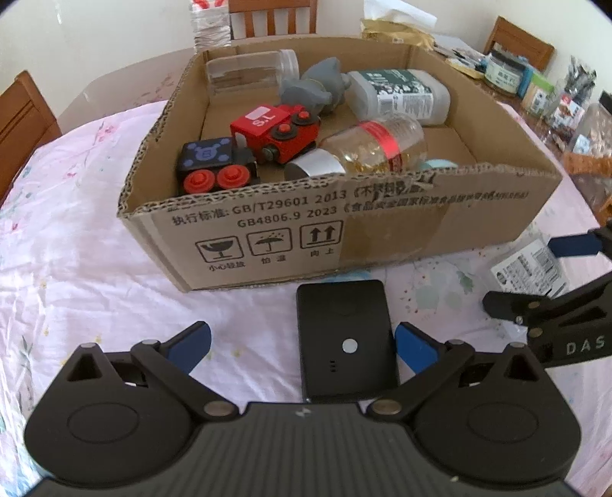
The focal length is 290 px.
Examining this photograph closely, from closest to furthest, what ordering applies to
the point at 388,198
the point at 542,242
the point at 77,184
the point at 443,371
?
the point at 443,371, the point at 388,198, the point at 542,242, the point at 77,184

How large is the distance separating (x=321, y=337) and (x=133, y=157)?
24.8 cm

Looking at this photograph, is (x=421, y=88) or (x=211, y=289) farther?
(x=421, y=88)

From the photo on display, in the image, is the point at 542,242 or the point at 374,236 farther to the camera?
the point at 542,242

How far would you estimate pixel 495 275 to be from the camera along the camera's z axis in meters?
0.17

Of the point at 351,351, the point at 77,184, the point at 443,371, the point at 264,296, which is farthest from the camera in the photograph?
the point at 77,184

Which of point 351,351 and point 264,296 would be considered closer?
point 351,351

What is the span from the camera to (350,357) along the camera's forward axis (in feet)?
0.46

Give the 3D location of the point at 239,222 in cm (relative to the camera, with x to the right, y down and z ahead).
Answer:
(-2.6, -1.4, 11.6)

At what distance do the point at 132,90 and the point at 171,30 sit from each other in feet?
2.79

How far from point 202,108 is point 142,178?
161mm

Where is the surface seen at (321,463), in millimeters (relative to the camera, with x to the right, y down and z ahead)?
(3, 38, 43)

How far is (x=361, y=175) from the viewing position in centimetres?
11.0

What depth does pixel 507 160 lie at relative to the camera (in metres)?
0.17

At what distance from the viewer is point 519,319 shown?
4.78 inches

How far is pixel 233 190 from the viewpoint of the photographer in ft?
0.35

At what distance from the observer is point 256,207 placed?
11.0 cm

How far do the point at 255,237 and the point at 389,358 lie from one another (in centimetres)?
9.3

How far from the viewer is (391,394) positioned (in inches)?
2.54

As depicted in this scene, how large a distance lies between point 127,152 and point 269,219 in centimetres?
23.1

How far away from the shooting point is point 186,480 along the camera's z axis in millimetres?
36

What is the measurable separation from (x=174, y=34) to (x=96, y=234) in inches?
46.22

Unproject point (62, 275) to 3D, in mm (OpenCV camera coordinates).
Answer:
(-191, 15, 166)
